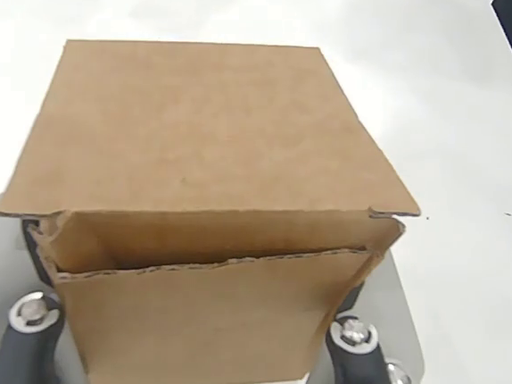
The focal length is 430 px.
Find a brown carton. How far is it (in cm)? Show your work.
Location: (212, 195)
Endpoints: (2, 214), (399, 223)
Size in pixels = √((399 - 2)² + (223 - 214)²) = 397 px
Real size ≈ 8.0 cm
Depth = focal length · real size / size in pixels = 430 · 8.0 / 397 = 8.7 cm
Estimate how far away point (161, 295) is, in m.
0.097
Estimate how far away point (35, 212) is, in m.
0.082
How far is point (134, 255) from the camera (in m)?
0.092
